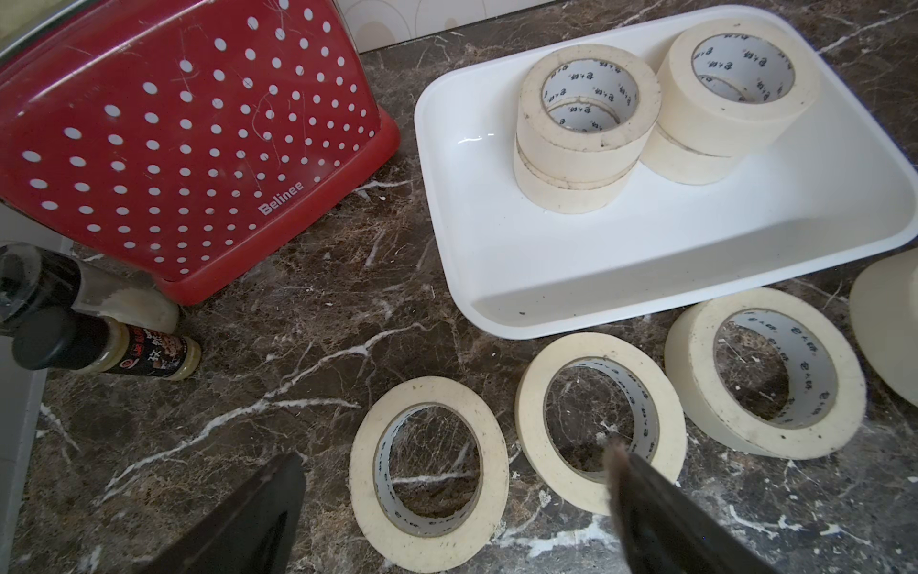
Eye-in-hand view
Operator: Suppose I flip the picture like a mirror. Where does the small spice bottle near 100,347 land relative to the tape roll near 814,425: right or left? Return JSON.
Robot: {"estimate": "right"}
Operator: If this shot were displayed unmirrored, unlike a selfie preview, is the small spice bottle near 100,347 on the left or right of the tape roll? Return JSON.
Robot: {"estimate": "left"}
